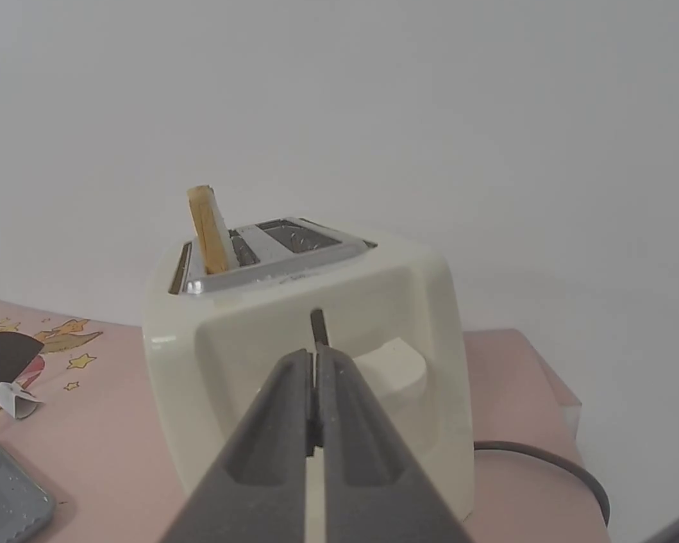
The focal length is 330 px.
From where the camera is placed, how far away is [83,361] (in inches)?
15.14

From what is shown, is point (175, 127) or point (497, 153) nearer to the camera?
point (497, 153)

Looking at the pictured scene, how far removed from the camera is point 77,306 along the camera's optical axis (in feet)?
1.752

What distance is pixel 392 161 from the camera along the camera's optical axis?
305 mm

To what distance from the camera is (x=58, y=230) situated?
487 millimetres

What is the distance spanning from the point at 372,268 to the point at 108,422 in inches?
12.44

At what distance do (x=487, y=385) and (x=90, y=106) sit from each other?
2.013 feet

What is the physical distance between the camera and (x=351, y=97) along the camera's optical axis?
295 millimetres

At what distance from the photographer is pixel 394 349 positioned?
12.3cm

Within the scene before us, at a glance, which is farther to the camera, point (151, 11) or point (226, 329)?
point (151, 11)

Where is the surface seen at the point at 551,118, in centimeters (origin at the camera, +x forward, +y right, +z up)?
(25.3, 19.7, 12.7)

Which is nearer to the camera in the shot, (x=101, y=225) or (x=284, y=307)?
(x=284, y=307)

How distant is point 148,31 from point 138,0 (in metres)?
0.059

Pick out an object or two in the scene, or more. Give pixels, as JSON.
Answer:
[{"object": "dark cord", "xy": [544, 463]}, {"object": "side lever", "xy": [391, 367]}]

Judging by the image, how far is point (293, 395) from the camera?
0.266 ft

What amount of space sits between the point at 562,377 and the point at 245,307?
1.260ft

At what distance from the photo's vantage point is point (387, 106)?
0.949 feet

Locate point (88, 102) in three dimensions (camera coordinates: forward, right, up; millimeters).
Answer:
(383, -388, 237)
